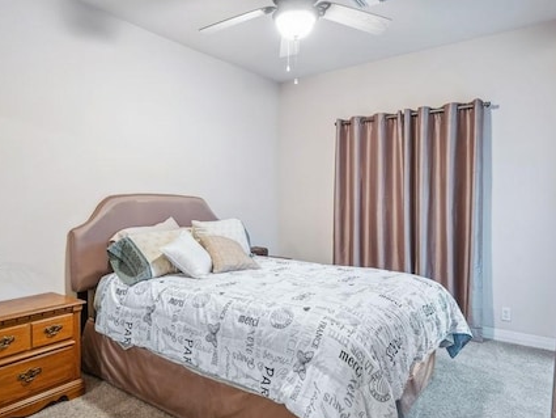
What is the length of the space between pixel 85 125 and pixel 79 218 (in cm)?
74

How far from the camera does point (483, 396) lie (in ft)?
8.89

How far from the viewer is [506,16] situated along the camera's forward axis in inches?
133

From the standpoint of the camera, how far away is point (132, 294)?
252 cm

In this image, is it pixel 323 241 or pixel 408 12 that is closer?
pixel 408 12

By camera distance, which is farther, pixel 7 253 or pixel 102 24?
pixel 102 24

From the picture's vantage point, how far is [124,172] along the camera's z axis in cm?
326

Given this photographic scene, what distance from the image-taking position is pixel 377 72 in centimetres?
437

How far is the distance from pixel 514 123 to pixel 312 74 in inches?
86.6

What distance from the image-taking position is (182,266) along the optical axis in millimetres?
2714

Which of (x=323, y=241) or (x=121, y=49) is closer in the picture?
(x=121, y=49)

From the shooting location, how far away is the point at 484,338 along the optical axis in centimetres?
382

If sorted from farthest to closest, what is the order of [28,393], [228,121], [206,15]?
1. [228,121]
2. [206,15]
3. [28,393]

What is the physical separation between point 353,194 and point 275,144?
1.32 m

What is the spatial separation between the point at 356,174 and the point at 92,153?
2.70m

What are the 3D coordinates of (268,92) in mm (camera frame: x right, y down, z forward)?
(-132, -1491, 4974)

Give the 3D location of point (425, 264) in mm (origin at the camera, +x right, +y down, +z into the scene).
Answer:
(1426, 535, 3962)

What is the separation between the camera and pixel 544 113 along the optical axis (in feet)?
11.8

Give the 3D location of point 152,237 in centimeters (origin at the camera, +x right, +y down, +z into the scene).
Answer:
(-96, 22, 287)

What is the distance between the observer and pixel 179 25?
10.9 feet

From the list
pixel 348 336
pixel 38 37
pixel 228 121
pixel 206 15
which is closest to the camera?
pixel 348 336

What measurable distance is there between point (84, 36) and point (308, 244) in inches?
130

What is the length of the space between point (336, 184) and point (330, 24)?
1738 millimetres
